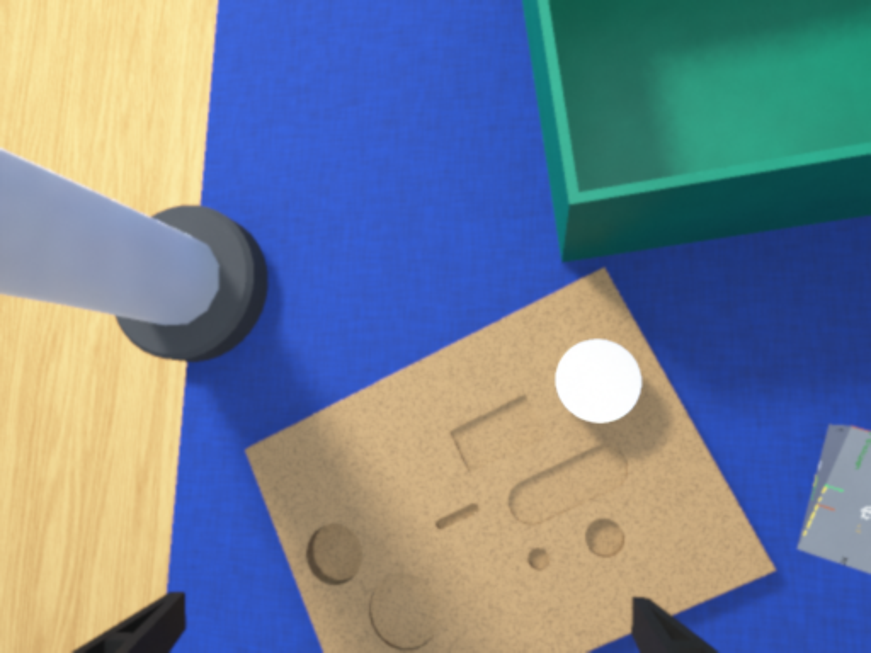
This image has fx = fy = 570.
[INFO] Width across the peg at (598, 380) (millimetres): 37
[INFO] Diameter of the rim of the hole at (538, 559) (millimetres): 10
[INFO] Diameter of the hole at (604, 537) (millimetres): 18
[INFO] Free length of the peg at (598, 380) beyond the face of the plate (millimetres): 21
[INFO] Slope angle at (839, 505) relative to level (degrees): 18
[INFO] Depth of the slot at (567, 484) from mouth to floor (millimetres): 3
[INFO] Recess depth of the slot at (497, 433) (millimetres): 3
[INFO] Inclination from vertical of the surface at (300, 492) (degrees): 90
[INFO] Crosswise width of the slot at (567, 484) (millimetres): 21
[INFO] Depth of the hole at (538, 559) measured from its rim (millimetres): 5
